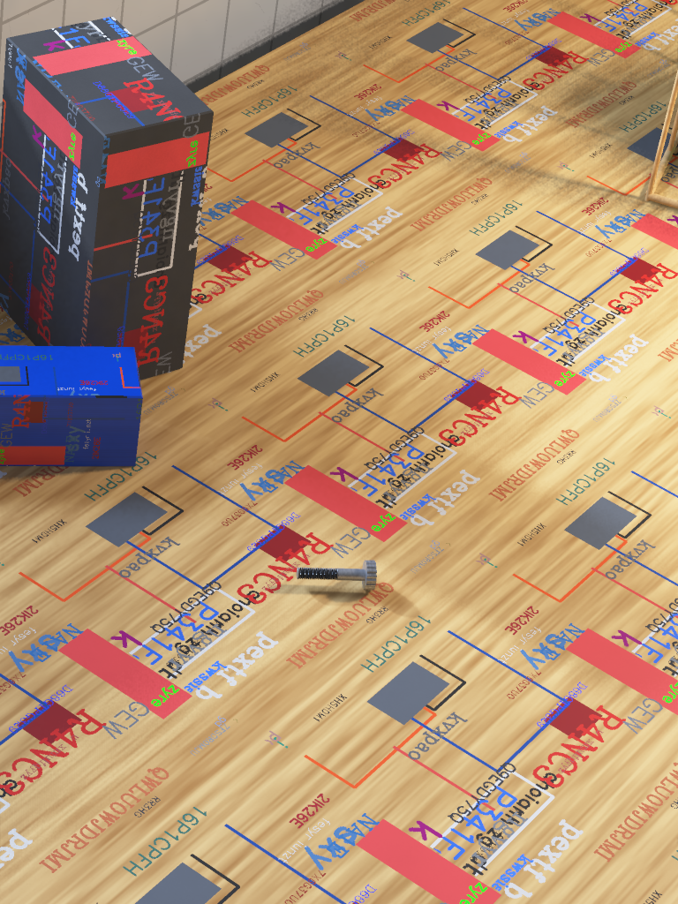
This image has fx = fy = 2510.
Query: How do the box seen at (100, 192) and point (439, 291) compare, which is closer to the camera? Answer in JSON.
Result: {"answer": "box seen at (100, 192)"}
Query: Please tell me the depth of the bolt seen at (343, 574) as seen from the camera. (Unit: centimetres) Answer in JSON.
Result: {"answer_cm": 120}
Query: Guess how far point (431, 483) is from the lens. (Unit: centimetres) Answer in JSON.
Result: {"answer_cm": 128}
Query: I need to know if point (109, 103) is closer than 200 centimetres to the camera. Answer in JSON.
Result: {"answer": true}
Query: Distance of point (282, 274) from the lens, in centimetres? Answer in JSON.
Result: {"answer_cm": 140}
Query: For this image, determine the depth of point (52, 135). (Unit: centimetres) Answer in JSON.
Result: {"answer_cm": 124}
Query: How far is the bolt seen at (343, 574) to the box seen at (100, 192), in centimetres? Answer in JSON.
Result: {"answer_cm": 22}
